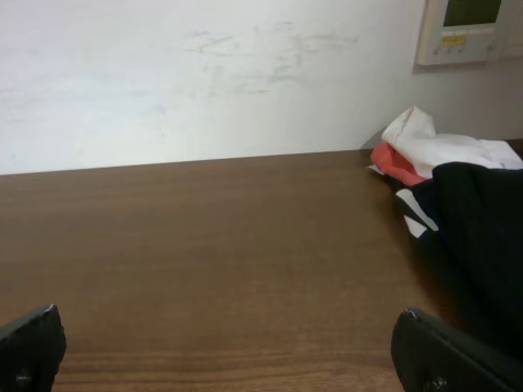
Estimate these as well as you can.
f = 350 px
camera range to the navy garment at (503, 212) ... 35.1 cm
L/R of the navy garment w.r.t. gripper ... right
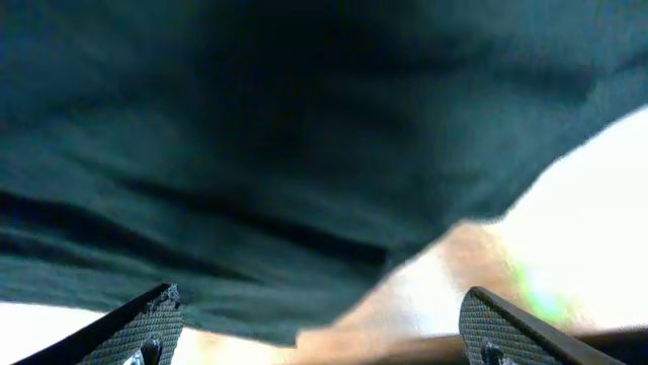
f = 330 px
camera range to the navy garment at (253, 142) ... 7.2 cm
L/R of the navy garment w.r.t. gripper ... left
